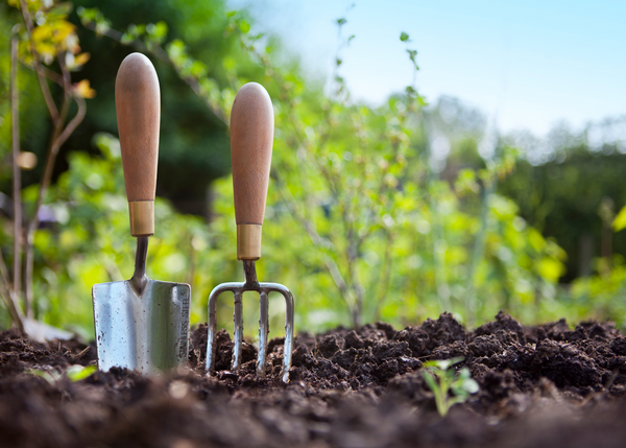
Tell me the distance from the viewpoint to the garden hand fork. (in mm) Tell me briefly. About 446 mm.
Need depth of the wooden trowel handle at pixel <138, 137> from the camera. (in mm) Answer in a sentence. Its depth is about 444 mm.
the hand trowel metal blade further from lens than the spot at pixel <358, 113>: No
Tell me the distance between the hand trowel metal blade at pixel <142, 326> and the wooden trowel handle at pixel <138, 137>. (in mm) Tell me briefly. approx 150 mm
